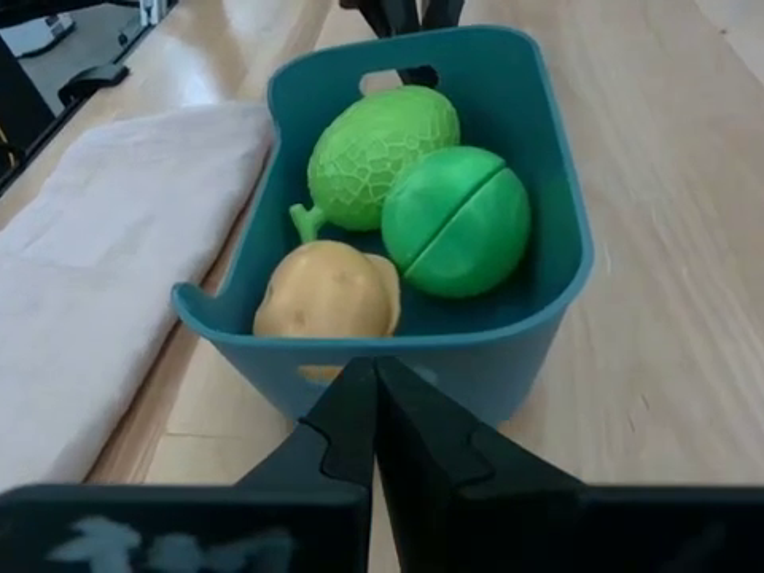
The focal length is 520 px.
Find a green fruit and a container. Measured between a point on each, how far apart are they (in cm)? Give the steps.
Green fruit: pixel (457, 204), depth ≈ 16.2 cm
Container: pixel (511, 120), depth ≈ 19.8 cm
Difference in the image plane ≈ 4.9 cm
Depth difference = 19.8 - 16.2 = 3.6 cm
Total distance = √(difference in the image plane² + depth difference²) = √(4.9² + 3.6²) = 6.1 cm
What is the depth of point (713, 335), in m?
0.16
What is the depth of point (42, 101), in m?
2.28
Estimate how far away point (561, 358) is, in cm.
16.3
